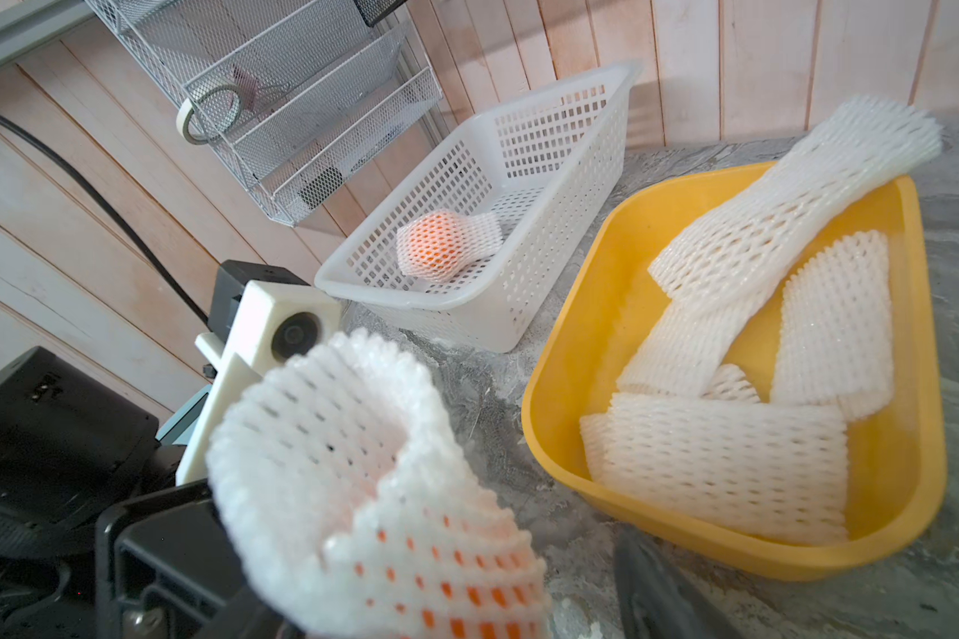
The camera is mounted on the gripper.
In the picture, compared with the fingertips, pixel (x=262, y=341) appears higher.
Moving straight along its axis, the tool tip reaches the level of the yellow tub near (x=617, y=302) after 22.3 centimeters.
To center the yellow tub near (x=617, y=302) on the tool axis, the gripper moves 11.7 centimeters right and 2.9 centimeters down.
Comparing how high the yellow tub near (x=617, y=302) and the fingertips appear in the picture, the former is higher.
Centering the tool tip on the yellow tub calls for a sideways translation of 11.7 centimeters right.
